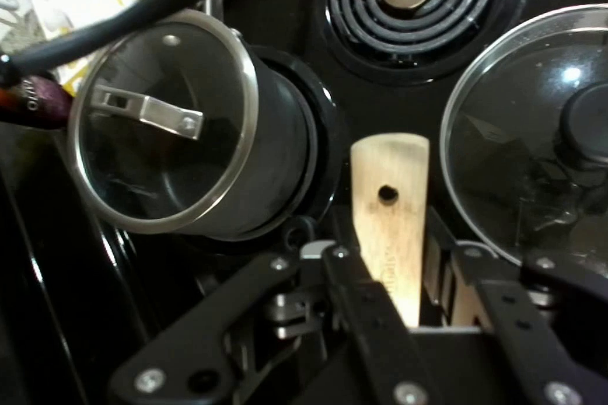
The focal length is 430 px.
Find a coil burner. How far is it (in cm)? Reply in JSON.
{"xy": [407, 30], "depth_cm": 38.8}
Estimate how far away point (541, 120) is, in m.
0.34
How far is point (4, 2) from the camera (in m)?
0.66
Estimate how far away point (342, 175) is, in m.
0.40
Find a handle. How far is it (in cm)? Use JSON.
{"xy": [137, 106], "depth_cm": 28.5}
